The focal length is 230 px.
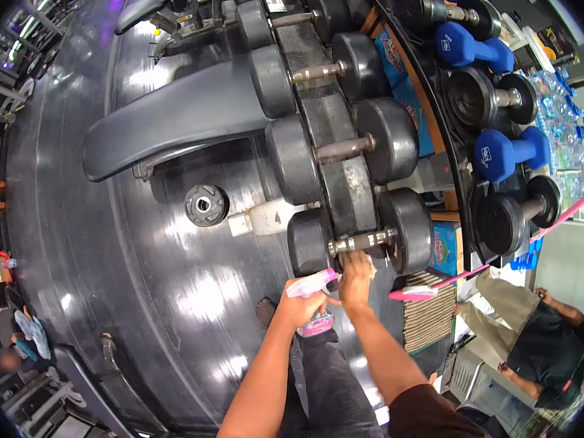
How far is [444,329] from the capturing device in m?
1.267

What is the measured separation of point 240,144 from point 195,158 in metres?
0.240

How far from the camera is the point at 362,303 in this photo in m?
0.473

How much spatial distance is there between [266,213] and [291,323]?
1.213 ft

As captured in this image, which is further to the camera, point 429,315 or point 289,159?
point 429,315

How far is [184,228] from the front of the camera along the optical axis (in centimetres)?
106.1

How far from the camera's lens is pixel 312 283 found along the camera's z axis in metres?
0.375

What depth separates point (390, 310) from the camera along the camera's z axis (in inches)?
46.25

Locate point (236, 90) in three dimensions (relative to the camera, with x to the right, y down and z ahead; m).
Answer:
(-0.180, -0.418, 0.632)

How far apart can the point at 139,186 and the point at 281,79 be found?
1.030 metres

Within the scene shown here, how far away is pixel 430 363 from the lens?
1334 mm

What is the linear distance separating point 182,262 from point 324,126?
957mm

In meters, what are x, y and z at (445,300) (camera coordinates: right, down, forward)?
(1.069, 0.567, 1.231)

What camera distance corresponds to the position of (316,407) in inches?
18.25

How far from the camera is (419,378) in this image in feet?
0.927

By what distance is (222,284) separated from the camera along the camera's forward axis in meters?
1.088

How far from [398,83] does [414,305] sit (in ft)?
4.463

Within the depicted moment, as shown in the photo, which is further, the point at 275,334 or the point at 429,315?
the point at 429,315

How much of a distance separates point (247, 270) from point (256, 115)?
74.5 cm

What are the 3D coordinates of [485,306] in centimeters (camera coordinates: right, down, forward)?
(181.4, 80.9, 140.1)
